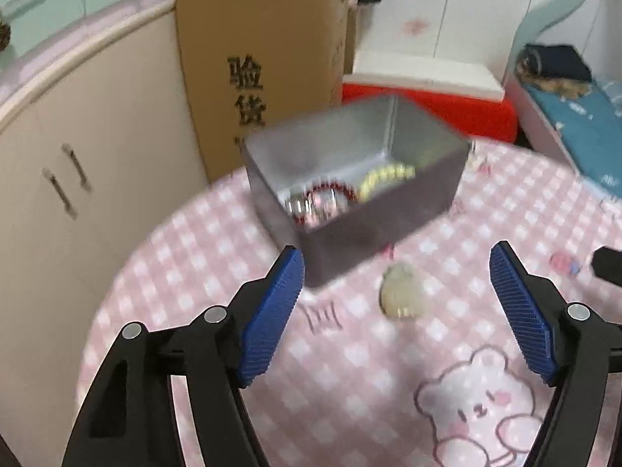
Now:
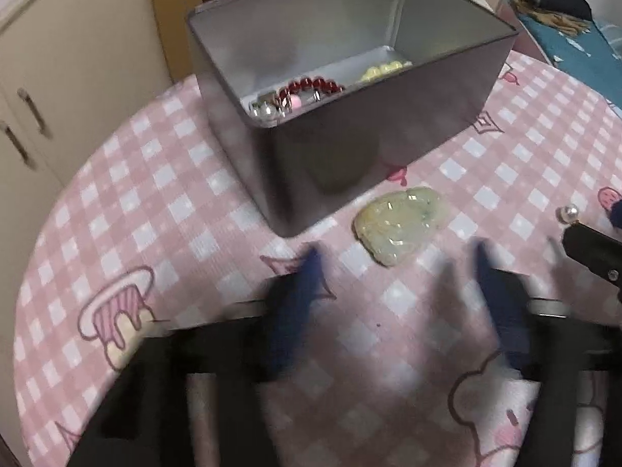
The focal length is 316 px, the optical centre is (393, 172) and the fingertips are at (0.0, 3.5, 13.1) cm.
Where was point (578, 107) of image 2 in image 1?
[544, 186]
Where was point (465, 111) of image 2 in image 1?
[441, 203]
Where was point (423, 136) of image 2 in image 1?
[408, 223]
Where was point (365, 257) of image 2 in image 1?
[363, 303]
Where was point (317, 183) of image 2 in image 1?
[333, 258]
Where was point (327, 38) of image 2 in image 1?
[339, 147]
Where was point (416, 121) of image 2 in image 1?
[404, 213]
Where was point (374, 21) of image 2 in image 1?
[374, 133]
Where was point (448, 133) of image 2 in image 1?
[426, 218]
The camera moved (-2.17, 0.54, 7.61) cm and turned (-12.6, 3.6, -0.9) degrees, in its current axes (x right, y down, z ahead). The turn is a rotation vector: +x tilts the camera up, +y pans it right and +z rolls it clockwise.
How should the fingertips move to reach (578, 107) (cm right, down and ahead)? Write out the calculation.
In image 1: (544, 186)
Lens distortion: too large to triangulate
Estimated depth ≈ 24.3 cm
Right of the camera ≈ 16.5 cm
Down from the camera ≈ -5.8 cm
From the fingertips = (right, down, depth) − fingertips = (16.5, -5.8, 24.3) − (0.0, 3.5, 13.1) = (16.5, -9.3, 11.2) cm
Between the fingers? no
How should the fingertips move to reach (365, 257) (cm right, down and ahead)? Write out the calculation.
In image 1: (363, 303)
Lens distortion: too large to triangulate
Estimated depth ≈ 13.3 cm
Right of the camera = (x − centre x) × depth ÷ focal length = (365 − 393) × 13.3 ÷ 316 = -1.2 cm
Down from the camera = (y − centre y) × depth ÷ focal length = (257 − 172) × 13.3 ÷ 316 = 3.6 cm
From the fingertips = (right, down, depth) − fingertips = (-1.2, 3.6, 13.3) − (0.0, 3.5, 13.1) = (-1.2, 0.1, 0.2) cm
Between the fingers? yes
